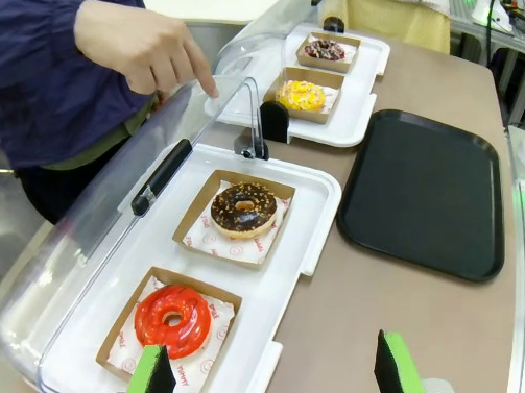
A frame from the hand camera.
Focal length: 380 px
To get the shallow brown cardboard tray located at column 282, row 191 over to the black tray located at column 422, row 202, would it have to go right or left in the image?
Right
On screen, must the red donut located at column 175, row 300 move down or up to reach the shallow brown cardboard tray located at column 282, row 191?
Up
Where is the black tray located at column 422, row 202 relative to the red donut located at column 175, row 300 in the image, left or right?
Right
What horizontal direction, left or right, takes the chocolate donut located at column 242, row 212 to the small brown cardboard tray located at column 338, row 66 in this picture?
Right
